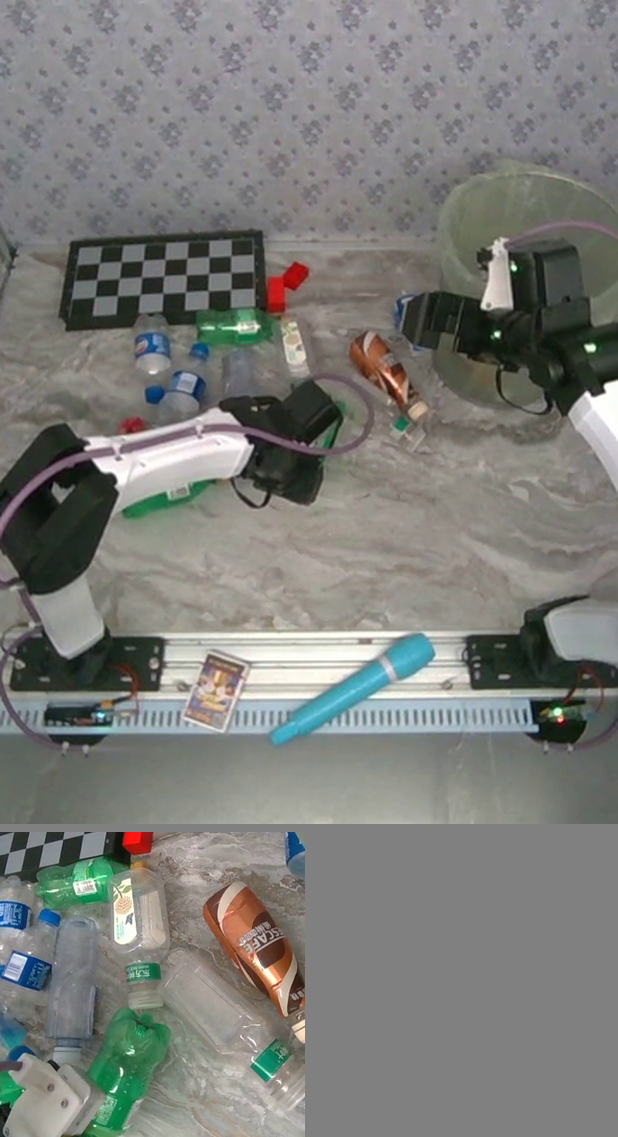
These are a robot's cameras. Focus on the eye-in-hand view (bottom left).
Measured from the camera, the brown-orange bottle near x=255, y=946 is three hundred twenty-six millimetres away.
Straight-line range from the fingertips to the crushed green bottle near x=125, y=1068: two hundred sixty-four millimetres.
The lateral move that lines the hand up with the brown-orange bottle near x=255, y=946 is eighty-seven millimetres to the right.
